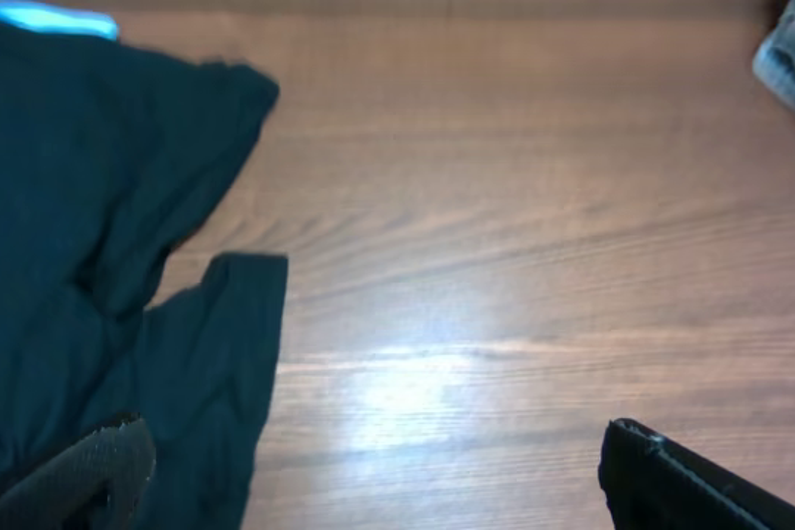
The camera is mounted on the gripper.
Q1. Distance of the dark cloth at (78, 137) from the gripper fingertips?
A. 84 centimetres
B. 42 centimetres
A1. B. 42 centimetres

